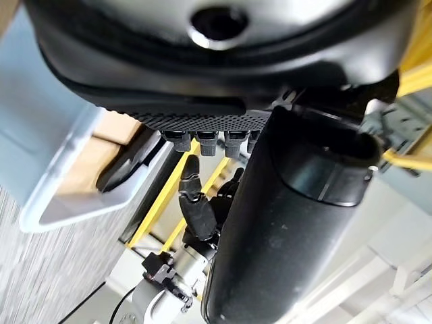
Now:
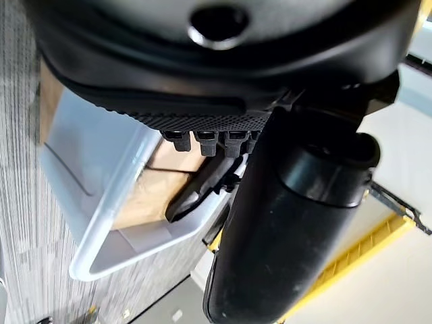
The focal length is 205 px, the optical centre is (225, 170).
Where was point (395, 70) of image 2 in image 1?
on the gripper
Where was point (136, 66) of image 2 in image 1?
on the gripper
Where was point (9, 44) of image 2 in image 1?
out of view
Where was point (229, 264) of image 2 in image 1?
on the gripper
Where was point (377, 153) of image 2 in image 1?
on the gripper
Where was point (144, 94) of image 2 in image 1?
on the gripper
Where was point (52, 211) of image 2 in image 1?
out of view
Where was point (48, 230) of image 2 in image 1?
out of view
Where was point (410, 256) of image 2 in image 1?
hidden
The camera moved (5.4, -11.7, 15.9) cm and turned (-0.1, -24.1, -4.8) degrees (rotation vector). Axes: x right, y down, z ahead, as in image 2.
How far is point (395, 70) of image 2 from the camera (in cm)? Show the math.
Same point in image 1: it moves with the camera, so can't triangulate
Depth ~ 5.6 cm
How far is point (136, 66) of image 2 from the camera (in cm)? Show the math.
Same point in image 1: it moves with the camera, so can't triangulate
Depth ~ 6.0 cm
